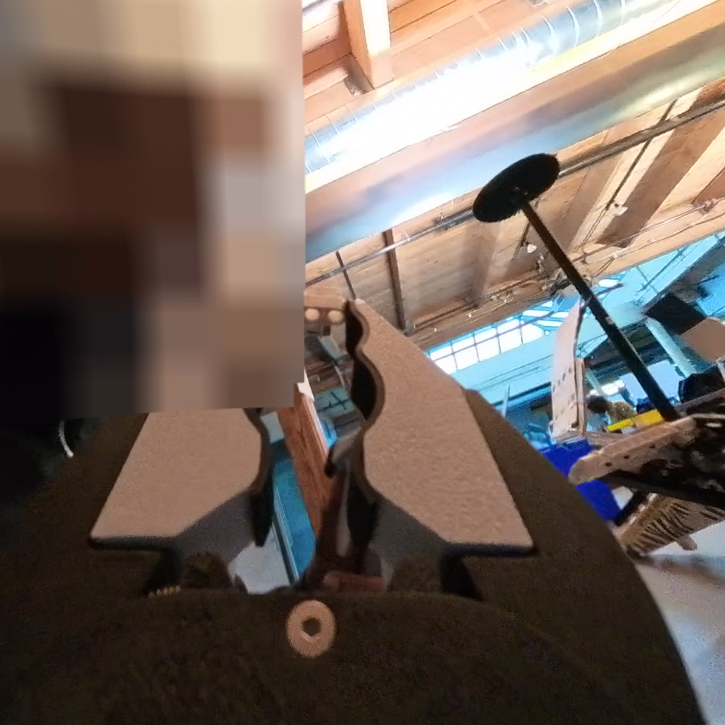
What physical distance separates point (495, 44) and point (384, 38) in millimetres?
596

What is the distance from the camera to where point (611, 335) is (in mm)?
1793

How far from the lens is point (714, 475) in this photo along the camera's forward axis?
0.314 metres

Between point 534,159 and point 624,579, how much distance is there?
7.003ft

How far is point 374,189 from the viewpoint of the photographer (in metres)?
2.814

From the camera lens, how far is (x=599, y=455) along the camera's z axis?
289 millimetres

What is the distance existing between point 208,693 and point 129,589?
0.019 m

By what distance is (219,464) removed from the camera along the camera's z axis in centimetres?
7.4

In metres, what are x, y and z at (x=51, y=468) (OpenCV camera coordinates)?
(-0.205, 0.069, 0.258)

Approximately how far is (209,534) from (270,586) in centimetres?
533.8

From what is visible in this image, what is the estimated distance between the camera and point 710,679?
0.690 feet

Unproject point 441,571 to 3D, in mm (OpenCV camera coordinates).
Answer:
(11, 31, 68)

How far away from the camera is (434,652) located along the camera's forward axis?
0.051 metres

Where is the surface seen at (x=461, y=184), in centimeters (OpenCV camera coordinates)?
(62.3, -117.9, 278.8)

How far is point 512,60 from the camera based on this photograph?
2.266m

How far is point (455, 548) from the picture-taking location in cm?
6.7

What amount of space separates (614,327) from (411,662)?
199.7cm

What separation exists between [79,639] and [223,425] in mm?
40
